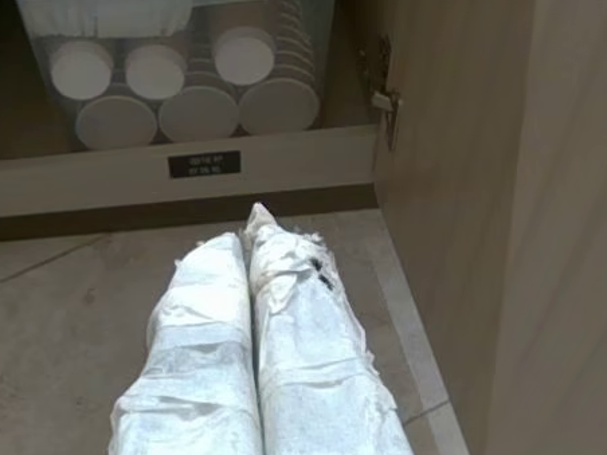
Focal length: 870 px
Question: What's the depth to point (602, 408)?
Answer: 49.5 cm

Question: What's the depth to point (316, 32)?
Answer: 80.3 cm

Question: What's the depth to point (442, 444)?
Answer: 78.1 cm

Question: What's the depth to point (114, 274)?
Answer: 89.7 cm

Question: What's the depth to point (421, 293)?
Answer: 79.0 cm

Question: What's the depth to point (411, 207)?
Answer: 77.9 cm

